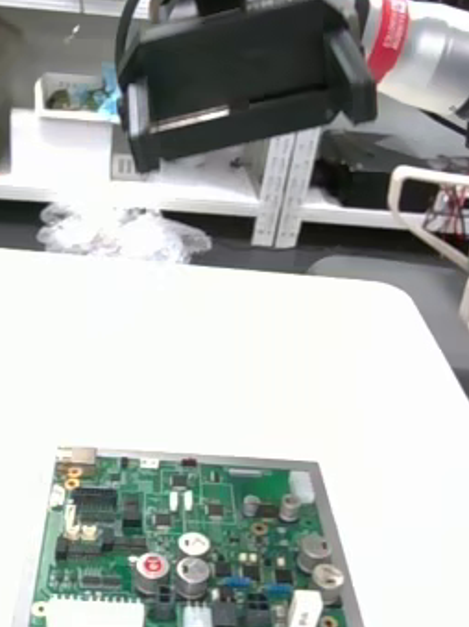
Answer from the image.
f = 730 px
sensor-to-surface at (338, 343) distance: 97.7 cm
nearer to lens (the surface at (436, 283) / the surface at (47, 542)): the surface at (47, 542)
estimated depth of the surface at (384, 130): 322.5 cm
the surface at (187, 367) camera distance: 86.9 cm
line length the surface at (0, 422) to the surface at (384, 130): 278.3 cm
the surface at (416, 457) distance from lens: 78.2 cm
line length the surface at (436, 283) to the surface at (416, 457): 96.4 cm
